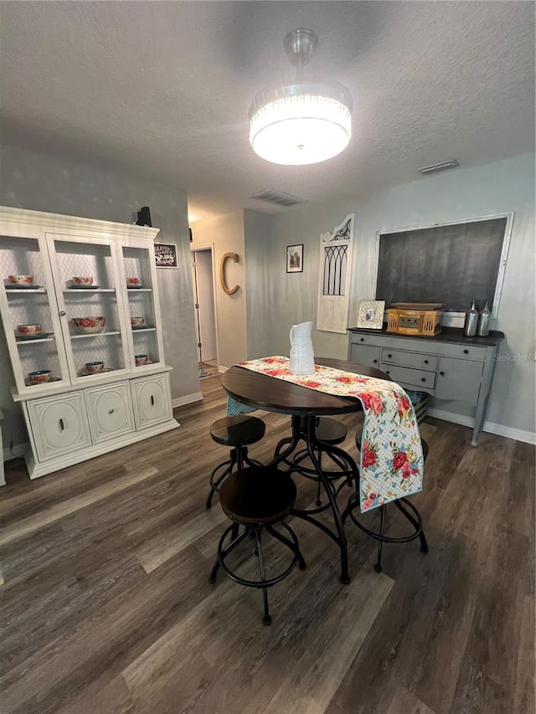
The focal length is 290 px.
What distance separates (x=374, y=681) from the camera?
1.06 m

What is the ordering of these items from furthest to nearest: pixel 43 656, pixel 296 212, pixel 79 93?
pixel 296 212 → pixel 79 93 → pixel 43 656

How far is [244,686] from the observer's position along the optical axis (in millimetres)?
1051

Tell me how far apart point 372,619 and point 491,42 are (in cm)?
256

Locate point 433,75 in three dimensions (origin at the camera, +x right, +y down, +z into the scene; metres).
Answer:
(0.82, -1.40, 1.44)

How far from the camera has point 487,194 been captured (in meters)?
2.56

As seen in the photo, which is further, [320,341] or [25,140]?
[320,341]

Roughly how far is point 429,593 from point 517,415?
209 centimetres

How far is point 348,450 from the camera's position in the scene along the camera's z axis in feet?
8.27

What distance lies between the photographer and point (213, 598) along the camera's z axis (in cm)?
135

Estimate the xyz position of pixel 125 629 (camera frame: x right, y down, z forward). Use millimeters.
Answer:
(-605, 1156, 1227)

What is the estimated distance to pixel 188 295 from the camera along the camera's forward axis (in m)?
3.40

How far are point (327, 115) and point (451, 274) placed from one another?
2355 mm

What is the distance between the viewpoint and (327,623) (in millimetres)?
1249

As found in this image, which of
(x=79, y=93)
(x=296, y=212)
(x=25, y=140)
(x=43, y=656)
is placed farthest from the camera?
(x=296, y=212)

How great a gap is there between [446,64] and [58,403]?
3.17 meters

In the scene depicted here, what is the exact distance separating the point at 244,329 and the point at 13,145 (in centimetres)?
285

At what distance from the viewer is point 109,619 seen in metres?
1.27

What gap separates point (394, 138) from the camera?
2.06 metres

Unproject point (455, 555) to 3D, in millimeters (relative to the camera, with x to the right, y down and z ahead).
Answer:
(1005, 1065, 1555)

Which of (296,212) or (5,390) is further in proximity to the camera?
(296,212)

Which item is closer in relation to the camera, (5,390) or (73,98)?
(73,98)

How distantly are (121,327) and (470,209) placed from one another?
3.36 meters
